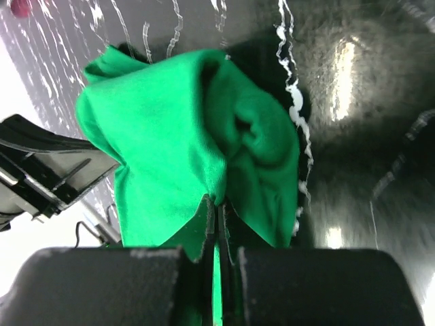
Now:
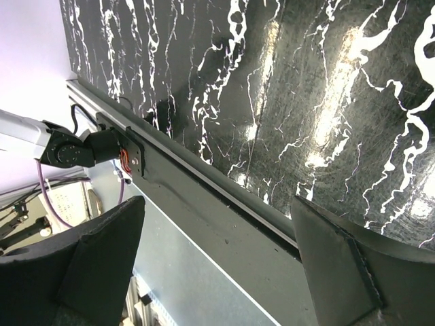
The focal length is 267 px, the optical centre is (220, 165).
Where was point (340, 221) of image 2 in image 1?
on the gripper
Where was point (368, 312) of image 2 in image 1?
on the gripper
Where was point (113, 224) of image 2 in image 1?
on the gripper
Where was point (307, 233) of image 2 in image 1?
on the gripper
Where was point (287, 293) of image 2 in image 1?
out of view
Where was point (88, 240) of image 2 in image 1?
on the gripper
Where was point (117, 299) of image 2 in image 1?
on the gripper
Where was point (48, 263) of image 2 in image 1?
on the gripper
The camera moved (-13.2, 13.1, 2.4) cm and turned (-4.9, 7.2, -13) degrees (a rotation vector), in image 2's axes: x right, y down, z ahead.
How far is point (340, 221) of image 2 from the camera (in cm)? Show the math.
Same point in image 1: it moves with the camera, so can't triangulate
Depth ≈ 10.1 cm
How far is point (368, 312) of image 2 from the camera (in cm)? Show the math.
Same point in image 1: it moves with the camera, so can't triangulate
Depth ≈ 7.3 cm
